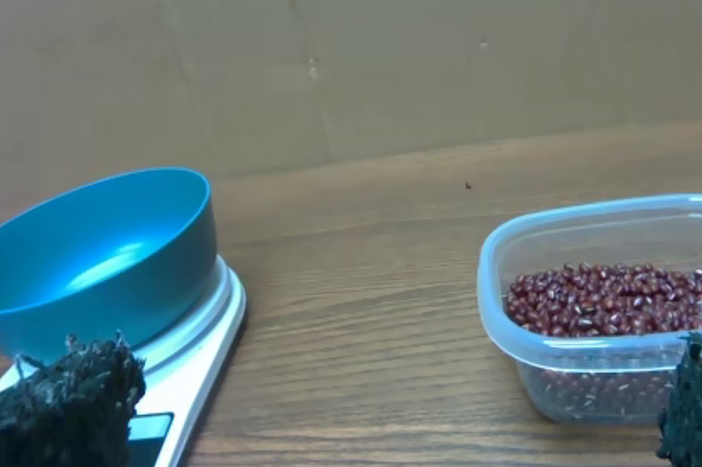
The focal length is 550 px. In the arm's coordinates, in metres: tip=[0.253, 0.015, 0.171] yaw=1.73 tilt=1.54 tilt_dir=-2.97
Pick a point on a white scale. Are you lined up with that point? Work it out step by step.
White scale: at (186, 354)
Where the gripper would land, going straight down: below the image
Gap right in the image: about -0.177 m
Gap up in the image: about 0.189 m
Image right, in the arm's axes = (cos(yaw), sin(yaw)) = (cos(1.73), sin(1.73)) = (-0.159, 0.987)
Image up, in the arm's axes = (-sin(yaw), cos(yaw)) = (-0.987, -0.159)
Move = gap right * image right + gap up * image up = -0.177 * (-0.159, 0.987) + 0.189 * (-0.987, -0.159) = (-0.158, -0.205) m
Goal = tip + move = (0.253, 0.015) + (-0.158, -0.205) = (0.095, -0.190) m
Distance to move = sqrt((-0.158)^2 + (-0.205)^2) = 0.259 m
Lined up (within 0.02 m)? 0.259 >= 0.02, so no
